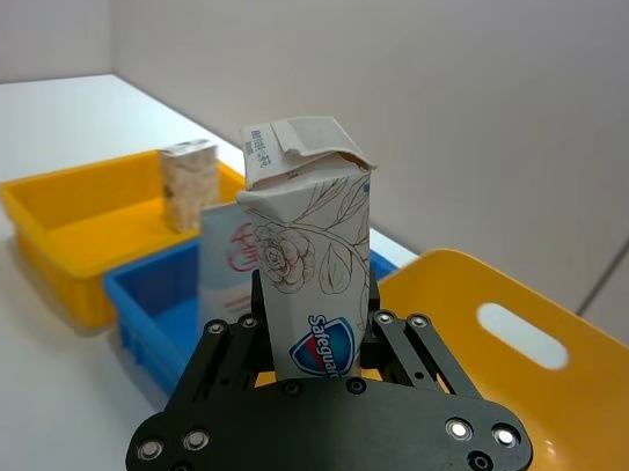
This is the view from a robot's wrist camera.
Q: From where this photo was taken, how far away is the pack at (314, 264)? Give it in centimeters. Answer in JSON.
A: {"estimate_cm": 12.9}
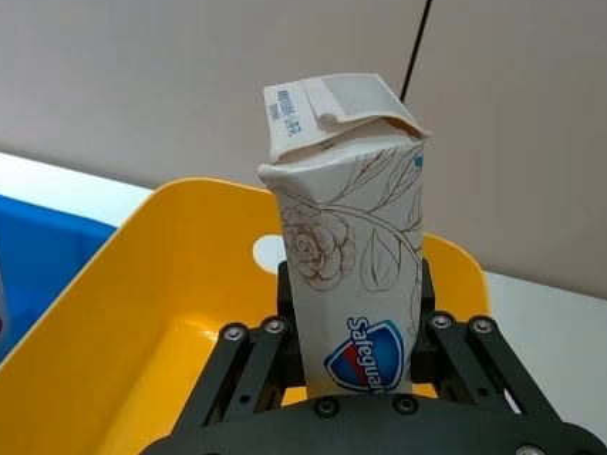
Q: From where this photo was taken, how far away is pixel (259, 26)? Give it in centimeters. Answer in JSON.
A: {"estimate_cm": 45.5}
